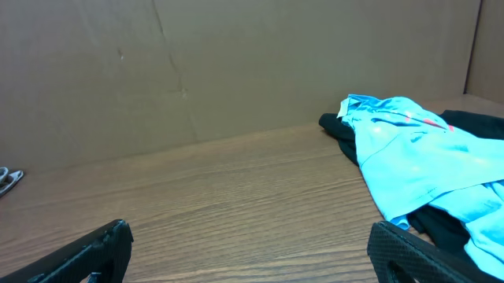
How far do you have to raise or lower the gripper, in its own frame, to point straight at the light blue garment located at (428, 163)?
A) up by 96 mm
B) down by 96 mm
B
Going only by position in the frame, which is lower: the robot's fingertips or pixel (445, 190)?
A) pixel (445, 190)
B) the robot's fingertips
B
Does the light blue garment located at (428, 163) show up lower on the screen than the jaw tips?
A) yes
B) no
B
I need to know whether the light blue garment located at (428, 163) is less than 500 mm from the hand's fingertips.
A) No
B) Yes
B
